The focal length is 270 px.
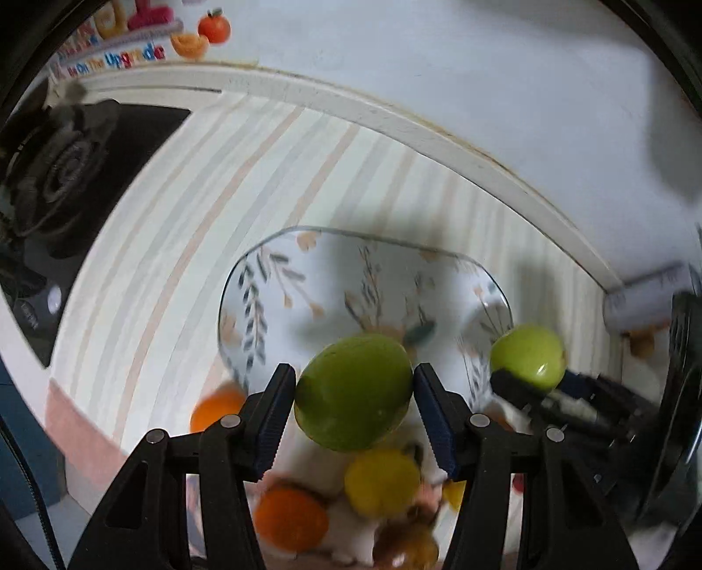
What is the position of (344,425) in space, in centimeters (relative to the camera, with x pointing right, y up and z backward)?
(-0.3, -4.9, -9.7)

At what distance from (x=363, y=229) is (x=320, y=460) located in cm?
22.1

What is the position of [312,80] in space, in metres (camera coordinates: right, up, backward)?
(-0.051, 0.273, -0.253)

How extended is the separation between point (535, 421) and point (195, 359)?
0.26m

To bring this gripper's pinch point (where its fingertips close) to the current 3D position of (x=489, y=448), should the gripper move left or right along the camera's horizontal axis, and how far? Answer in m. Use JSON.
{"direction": "right", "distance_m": 0.039}

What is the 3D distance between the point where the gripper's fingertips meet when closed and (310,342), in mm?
97

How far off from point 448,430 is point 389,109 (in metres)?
0.32

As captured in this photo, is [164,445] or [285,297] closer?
[164,445]

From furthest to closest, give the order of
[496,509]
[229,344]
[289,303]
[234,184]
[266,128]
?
[266,128] → [234,184] → [289,303] → [229,344] → [496,509]

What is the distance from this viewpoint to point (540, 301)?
0.957 feet

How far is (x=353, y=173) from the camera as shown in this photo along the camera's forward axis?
276mm

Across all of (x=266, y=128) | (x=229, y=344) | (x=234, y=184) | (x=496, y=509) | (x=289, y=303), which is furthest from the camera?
(x=266, y=128)

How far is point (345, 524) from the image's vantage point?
192 millimetres

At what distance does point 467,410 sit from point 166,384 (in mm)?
240

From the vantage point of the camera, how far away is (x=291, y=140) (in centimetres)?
27.2

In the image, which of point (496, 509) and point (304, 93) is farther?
point (304, 93)

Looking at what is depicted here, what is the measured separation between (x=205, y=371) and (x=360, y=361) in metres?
0.17

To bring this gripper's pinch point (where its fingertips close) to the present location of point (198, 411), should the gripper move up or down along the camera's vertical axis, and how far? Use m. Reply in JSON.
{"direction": "down", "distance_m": 0.048}

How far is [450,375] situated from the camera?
0.777 feet

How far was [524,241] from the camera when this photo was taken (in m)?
0.31

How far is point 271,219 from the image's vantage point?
0.809 ft

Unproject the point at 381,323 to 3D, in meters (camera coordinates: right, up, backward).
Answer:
(0.025, -0.022, -0.237)

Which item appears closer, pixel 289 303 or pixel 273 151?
pixel 289 303

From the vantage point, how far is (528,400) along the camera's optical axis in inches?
4.87

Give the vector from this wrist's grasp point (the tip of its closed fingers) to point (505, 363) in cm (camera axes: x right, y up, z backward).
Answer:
(9.8, -0.7, -1.9)

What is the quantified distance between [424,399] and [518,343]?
3.68 inches

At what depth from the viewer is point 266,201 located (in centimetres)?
24.9
